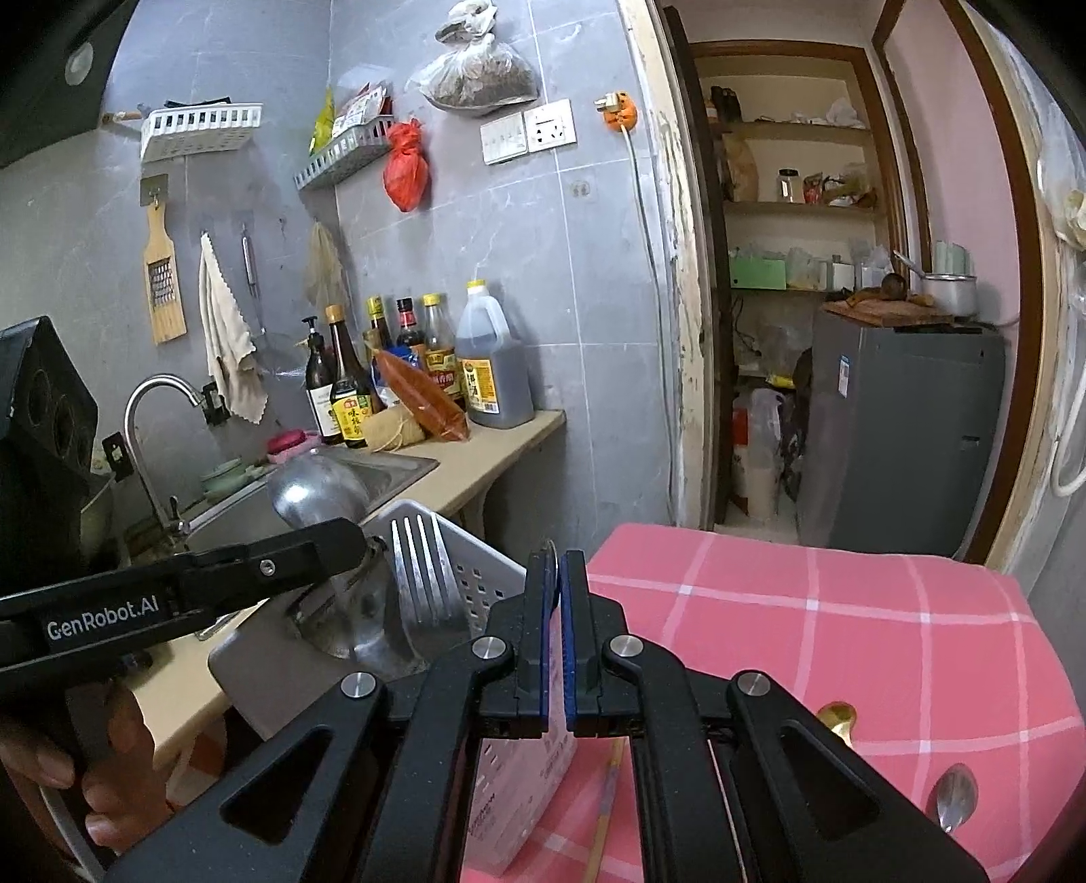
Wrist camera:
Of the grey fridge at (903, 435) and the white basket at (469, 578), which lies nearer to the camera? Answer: white basket
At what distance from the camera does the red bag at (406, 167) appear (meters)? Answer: 0.589
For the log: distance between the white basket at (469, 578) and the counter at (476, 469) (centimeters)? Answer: 41.4
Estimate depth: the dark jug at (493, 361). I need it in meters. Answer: 0.652
